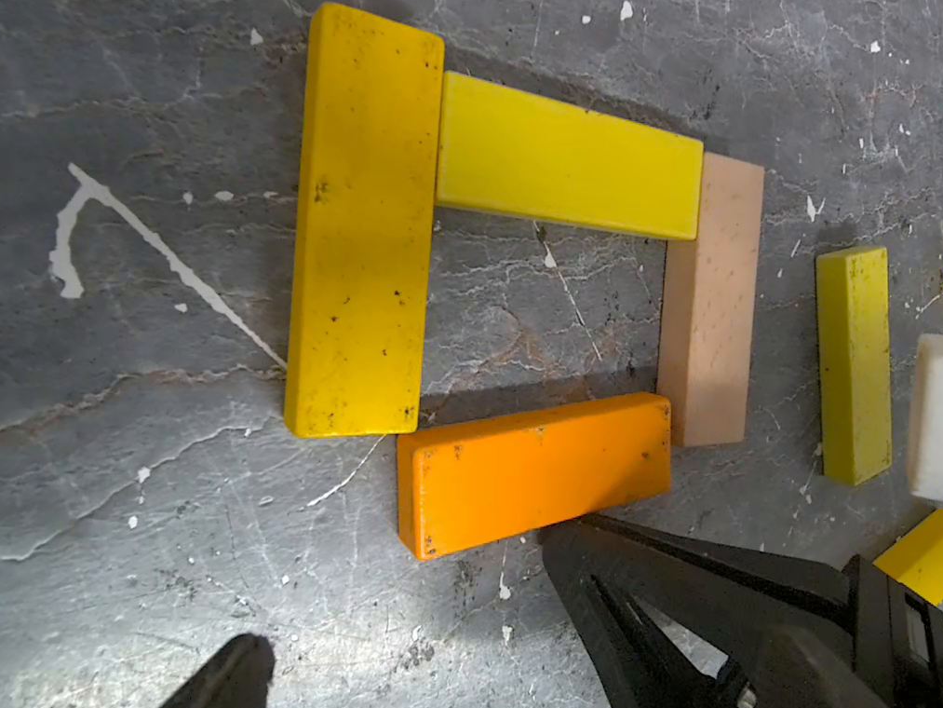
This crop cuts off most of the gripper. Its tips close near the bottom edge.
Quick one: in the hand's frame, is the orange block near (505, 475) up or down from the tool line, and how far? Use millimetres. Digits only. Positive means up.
-20
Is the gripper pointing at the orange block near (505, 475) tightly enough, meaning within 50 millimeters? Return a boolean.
True
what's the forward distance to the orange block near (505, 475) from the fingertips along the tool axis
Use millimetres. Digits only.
69
